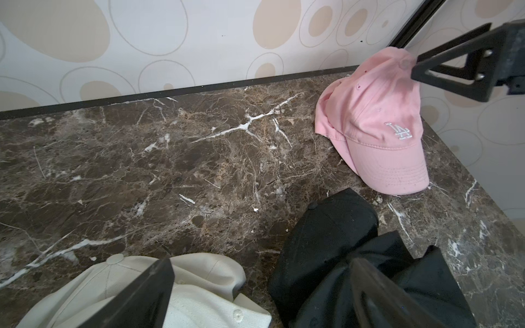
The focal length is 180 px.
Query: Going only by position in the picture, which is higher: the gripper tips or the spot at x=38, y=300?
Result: the gripper tips
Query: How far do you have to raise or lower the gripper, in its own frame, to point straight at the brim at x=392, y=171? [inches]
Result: down by 2.8 inches
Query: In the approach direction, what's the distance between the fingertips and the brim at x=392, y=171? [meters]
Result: 0.222 meters
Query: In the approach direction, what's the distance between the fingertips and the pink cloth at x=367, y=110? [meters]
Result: 0.261 meters
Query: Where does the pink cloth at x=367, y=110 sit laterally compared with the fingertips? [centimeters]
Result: right by 18.6 centimeters
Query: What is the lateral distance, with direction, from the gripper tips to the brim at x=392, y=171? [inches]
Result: right by 9.2 inches
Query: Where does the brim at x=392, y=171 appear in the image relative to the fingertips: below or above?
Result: above
